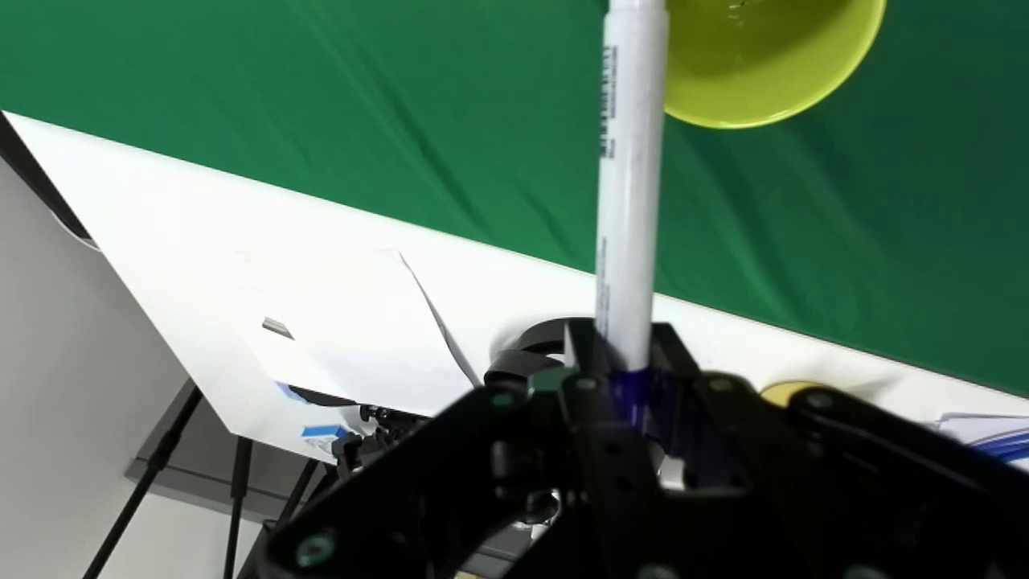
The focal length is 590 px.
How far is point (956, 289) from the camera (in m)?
0.388
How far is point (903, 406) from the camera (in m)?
0.541
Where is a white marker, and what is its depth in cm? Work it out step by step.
Position in the image: (623, 219)
Edges: (599, 184), (658, 186)
Apparent size = sqrt((658 - 599)^2 + (186 - 184)^2) = 59 px
Physical size ≈ 1.4 cm
Distance from the camera = focal length * physical size / apparent size = 590 * 1.4 / 59 = 14.0 cm
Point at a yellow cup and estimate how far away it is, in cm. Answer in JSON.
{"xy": [762, 53], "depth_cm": 23.6}
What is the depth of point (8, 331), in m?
1.254
